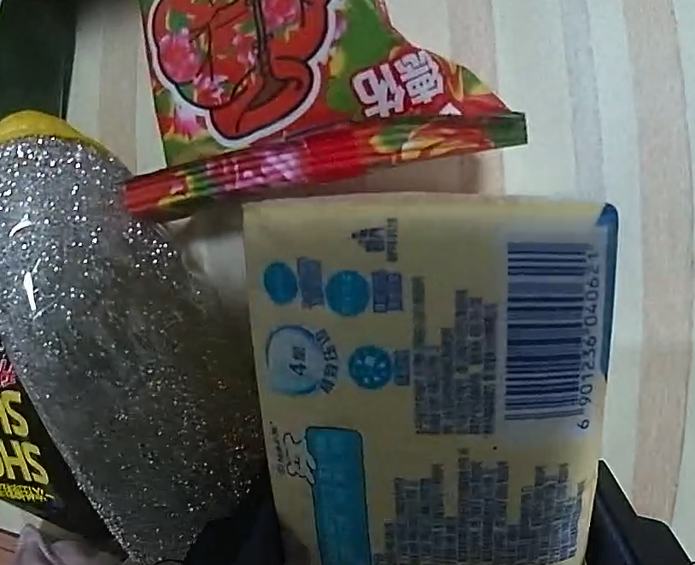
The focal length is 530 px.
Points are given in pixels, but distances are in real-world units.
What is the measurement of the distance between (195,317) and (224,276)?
0.049ft

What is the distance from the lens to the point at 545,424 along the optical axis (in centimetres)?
7.7

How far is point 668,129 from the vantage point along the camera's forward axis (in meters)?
0.101

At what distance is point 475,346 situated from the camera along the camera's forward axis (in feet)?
0.255

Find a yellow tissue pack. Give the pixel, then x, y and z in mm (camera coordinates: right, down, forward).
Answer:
(439,404), at (14, 19, 81)

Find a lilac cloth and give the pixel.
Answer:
(55, 555)

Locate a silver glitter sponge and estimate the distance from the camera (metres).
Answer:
[114,368], 0.114 metres

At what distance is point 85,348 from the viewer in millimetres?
111

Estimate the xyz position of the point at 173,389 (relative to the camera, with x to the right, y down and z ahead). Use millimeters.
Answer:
(-42, 24, 118)

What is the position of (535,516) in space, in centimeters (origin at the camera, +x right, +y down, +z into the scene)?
(3.2, 4.0, 8.1)

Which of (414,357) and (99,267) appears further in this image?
(99,267)

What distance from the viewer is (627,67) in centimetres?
10.2

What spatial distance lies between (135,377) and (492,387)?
82 mm

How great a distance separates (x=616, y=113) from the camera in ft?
0.341

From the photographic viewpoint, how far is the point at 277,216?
8.3 cm

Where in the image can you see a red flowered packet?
(269,2)

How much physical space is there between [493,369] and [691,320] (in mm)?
63

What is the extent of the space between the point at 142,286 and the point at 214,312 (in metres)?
0.020

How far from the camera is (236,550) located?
0.268ft

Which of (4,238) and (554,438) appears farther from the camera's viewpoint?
(4,238)
